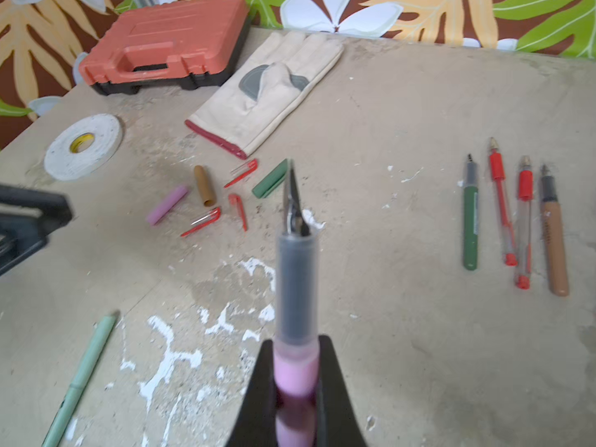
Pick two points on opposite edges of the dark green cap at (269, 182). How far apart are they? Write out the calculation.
True size ~ 5.2 cm
Edge pixels: (255, 197), (287, 166)
Size in pixels = sqrt((287 - 255)**2 + (197 - 166)**2) = 45 px
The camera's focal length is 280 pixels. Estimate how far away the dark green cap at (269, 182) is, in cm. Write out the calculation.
Distance = focal length * true size / size in pixels = 280 * 5.2 / 45 = 32.4 cm
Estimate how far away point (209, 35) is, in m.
0.437
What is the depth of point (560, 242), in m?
0.236
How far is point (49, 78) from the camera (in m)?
0.557
